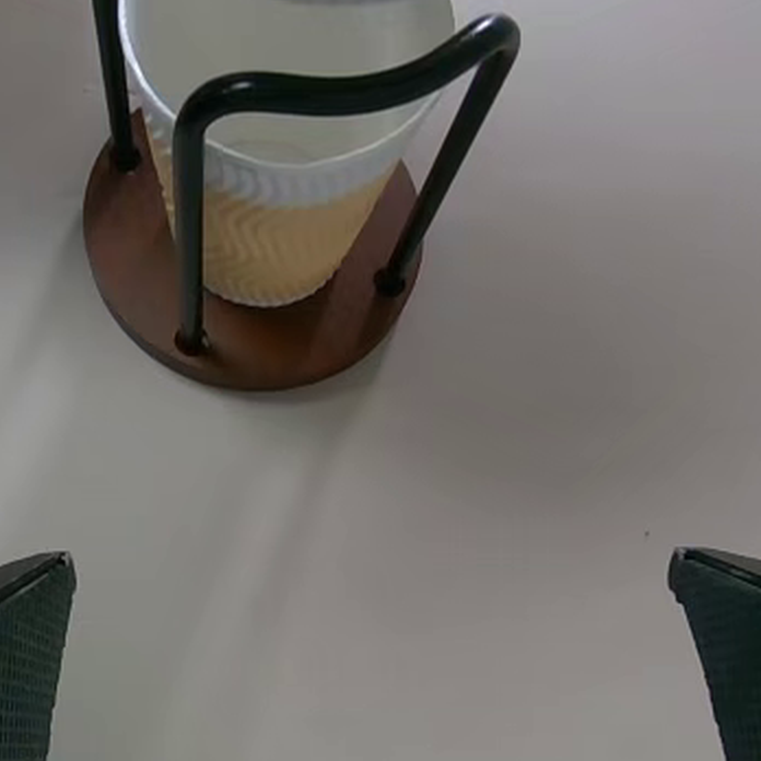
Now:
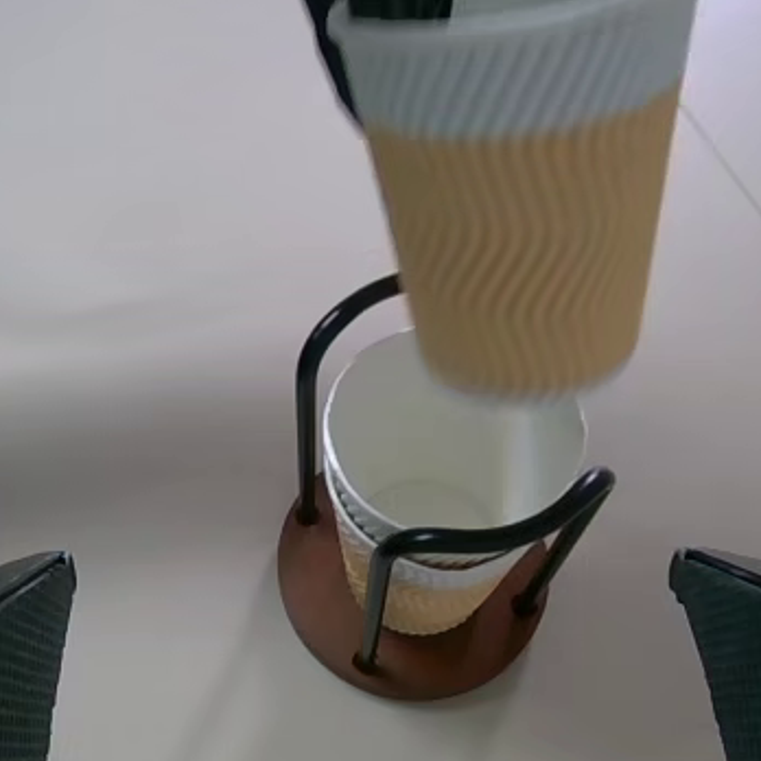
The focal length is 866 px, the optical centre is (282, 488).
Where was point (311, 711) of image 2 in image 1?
[124, 403]
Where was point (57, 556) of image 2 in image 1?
on the gripper
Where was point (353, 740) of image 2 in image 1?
[174, 437]
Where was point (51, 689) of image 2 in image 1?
on the gripper
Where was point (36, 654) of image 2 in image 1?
on the gripper
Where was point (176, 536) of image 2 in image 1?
out of view
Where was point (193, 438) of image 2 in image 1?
out of view
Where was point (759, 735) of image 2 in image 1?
on the gripper
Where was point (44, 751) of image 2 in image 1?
on the gripper
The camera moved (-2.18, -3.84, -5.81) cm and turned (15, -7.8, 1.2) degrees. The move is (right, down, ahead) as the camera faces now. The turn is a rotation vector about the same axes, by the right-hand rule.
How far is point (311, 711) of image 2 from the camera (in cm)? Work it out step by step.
Match in image 1: (124, 403)
Lens distortion: small
Without the rotation = (124, 403) rotated by (-15, 7.8, -1.2) degrees = (244, 633)
Parallax in y = 633 - 711 = -78 px
Pixels from centre = 633 - 488 = 145 px
Depth = (focal length * move down - pixels from centre * move ahead) / parallax = (866 * (-3.84) - 145 * (-5.81)) / (-78) = (-3325.44 - (-842.45)) / (-78) = -2482.99 / (-78) = 31.8 cm
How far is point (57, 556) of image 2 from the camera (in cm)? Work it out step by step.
Match in image 1: it moves with the camera, so can't triangulate
Depth by eye: about 9.9 cm
